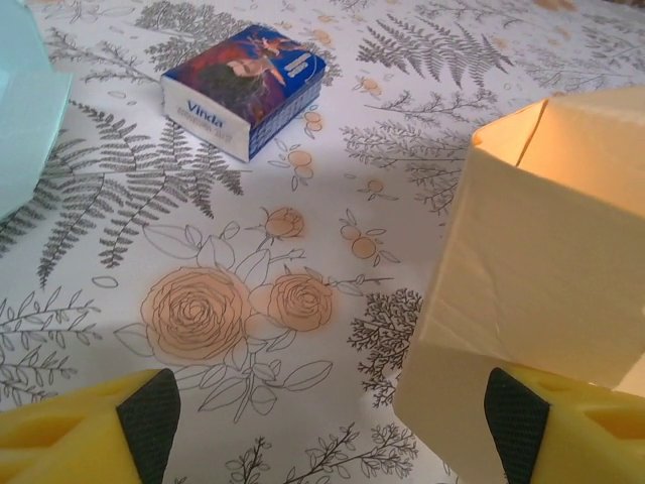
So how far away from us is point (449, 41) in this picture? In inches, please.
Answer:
Roughly 13.3 inches.
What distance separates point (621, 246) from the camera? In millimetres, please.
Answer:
67 millimetres or so.
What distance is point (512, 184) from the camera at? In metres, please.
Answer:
Depth: 0.076 metres.
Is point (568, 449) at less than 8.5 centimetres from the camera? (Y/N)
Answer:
Y.
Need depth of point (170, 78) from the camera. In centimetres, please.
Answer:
Looks like 18.0 centimetres.
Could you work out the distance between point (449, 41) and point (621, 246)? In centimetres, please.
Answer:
Around 32.6 centimetres.
